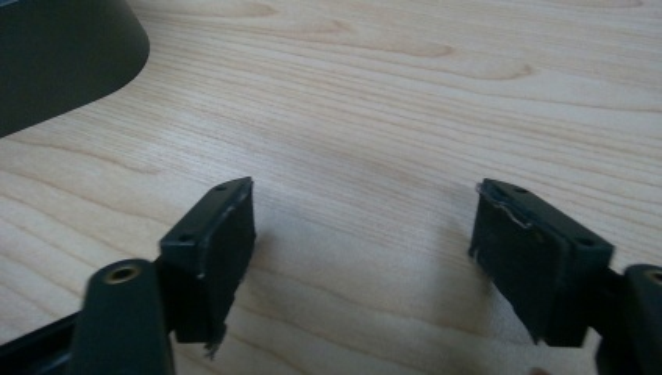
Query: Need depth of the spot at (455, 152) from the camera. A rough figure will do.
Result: Maybe 12 cm.
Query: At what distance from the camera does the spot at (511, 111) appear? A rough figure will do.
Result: Close to 13 cm.
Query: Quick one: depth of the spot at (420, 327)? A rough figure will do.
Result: 9 cm.
